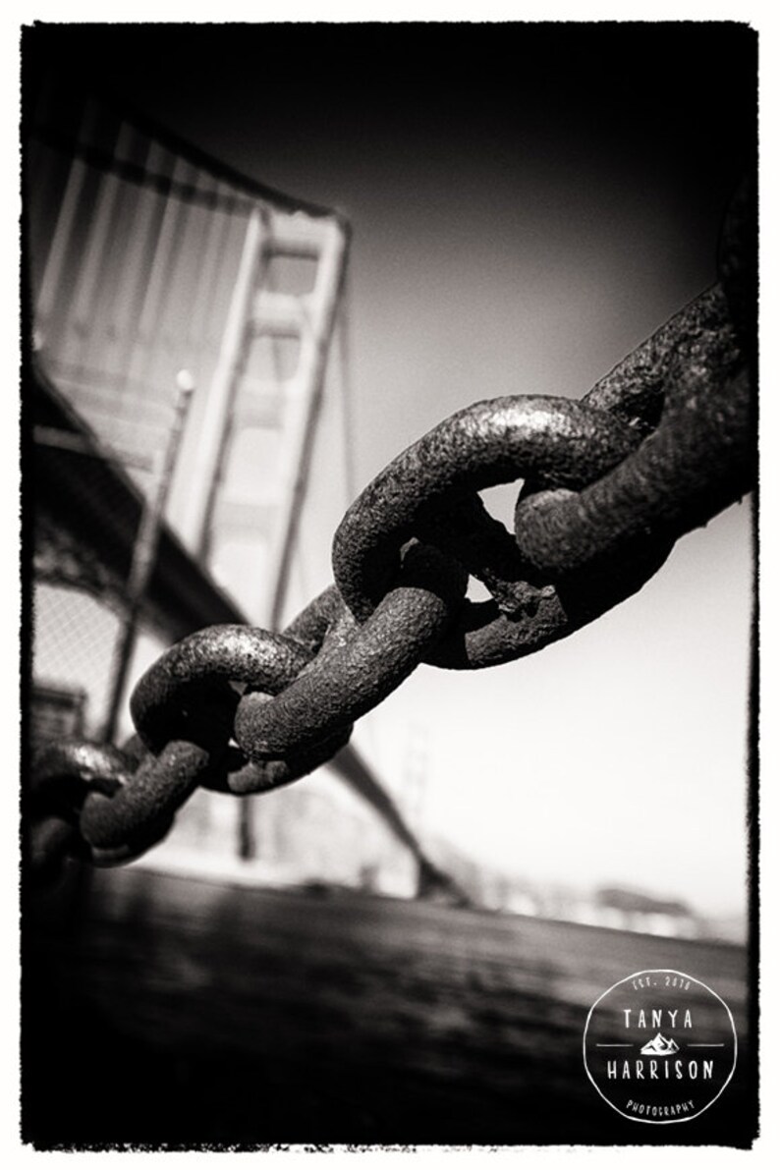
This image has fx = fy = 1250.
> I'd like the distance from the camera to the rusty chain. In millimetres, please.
932 mm
